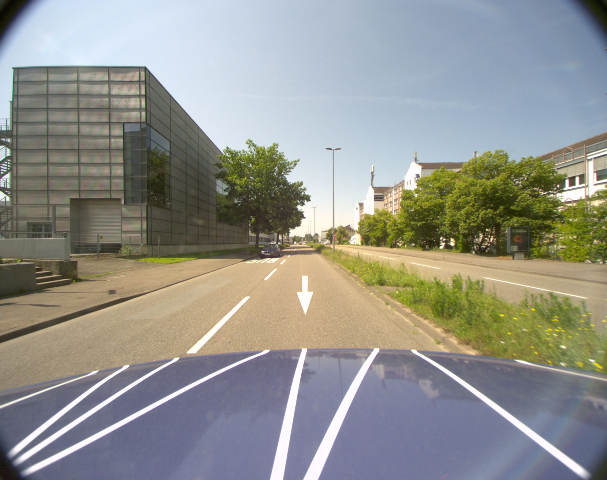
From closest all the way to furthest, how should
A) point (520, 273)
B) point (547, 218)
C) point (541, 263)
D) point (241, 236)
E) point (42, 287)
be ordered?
1. point (42, 287)
2. point (520, 273)
3. point (541, 263)
4. point (547, 218)
5. point (241, 236)

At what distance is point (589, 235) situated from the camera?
13669 millimetres

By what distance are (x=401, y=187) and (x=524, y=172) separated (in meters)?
38.9

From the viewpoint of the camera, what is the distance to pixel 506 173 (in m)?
18.0

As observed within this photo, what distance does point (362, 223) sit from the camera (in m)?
54.6

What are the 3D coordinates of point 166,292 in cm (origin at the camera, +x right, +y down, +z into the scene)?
(-498, 180, 767)

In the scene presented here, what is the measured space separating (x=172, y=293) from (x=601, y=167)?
33.0 m

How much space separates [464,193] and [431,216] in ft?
20.4

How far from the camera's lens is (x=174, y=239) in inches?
828

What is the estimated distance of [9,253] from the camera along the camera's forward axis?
7718mm

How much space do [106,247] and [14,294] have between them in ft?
52.3

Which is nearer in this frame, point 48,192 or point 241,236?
point 48,192

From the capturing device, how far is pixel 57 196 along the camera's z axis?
1721cm

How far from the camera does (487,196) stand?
1721cm

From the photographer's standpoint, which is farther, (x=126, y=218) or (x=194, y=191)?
(x=194, y=191)

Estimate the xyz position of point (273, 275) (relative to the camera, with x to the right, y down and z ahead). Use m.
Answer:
(-1.53, 1.63, 10.50)

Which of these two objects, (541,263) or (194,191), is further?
(194,191)

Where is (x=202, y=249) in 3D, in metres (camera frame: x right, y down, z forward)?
(-12.91, 0.88, 26.88)

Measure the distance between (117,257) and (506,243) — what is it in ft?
99.6

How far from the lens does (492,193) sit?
54.6 ft

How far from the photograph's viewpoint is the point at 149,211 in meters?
17.6

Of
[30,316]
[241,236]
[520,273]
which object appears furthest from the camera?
[241,236]

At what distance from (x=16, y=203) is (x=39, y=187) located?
2.21m
